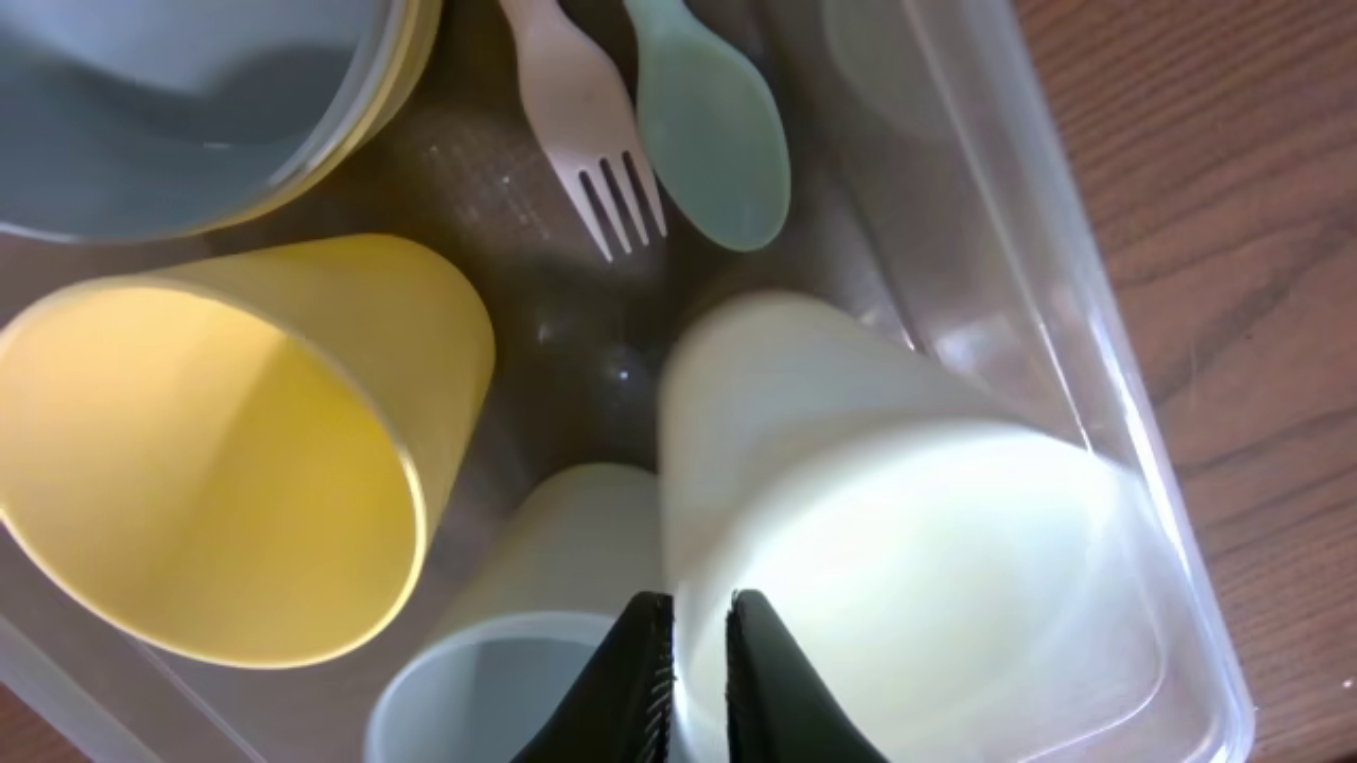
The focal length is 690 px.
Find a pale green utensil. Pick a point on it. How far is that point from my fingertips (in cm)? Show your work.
Where the fingertips would meet: at (677, 626), depth ≈ 9.5 cm
Pale green utensil: at (709, 119), depth ≈ 17.5 cm
Forward = object depth - fingertip depth = 17.5 - 9.5 = 8.0 cm
Right of the fingertips ≈ 0.7 cm
Down from the fingertips ≈ -10.1 cm
Straight-line distance = √(forward² + right² + down²) = √(8.0² + 0.7² + (-10.1)²) = 12.9 cm
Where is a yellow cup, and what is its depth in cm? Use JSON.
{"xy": [242, 393], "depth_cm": 16.0}
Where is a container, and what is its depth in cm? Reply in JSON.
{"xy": [936, 240], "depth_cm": 18.6}
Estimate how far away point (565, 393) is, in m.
0.20
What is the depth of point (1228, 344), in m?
0.20
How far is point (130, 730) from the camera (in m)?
0.25
